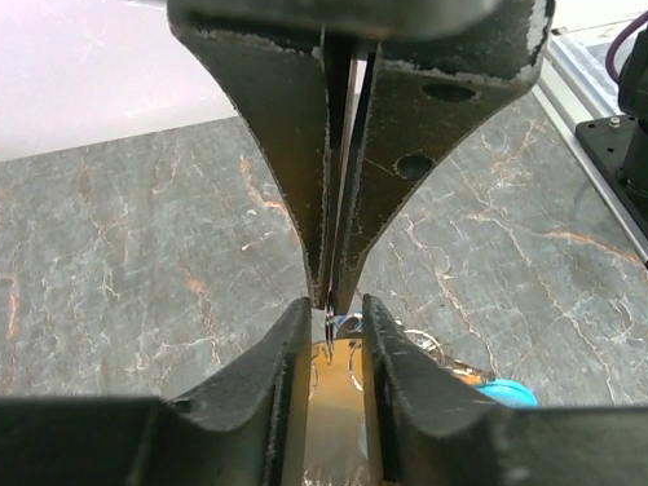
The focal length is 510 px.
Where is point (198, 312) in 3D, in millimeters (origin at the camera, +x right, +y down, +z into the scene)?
(-106, 58, 433)

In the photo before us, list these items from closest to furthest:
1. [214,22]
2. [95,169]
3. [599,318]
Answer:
[214,22] → [599,318] → [95,169]

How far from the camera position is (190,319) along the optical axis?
1.407 feet

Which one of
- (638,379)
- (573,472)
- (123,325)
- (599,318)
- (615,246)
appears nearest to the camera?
(573,472)

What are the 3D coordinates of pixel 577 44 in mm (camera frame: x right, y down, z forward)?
(312, -245, 609)

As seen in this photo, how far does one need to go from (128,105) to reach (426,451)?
0.705 m

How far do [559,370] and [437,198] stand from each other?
19.3 centimetres

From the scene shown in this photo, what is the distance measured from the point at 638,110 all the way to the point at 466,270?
0.173m

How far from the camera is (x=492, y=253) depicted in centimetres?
41.8

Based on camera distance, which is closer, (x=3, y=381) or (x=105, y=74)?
(x=3, y=381)

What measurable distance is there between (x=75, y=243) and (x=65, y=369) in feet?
0.502

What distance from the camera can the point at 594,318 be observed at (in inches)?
14.20

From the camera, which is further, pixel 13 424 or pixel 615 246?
pixel 615 246

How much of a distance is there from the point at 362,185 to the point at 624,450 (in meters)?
0.086

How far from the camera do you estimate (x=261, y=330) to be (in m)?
0.408

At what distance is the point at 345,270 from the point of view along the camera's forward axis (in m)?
0.144

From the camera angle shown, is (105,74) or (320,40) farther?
(105,74)

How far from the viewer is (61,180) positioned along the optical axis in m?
0.609

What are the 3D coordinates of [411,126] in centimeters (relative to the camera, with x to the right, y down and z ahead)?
(1.5, -2.0, 8.7)

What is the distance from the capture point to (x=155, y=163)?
1.958 feet

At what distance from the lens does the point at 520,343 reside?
0.359 metres

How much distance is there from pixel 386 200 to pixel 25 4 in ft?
2.078

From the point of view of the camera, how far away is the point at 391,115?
0.276ft
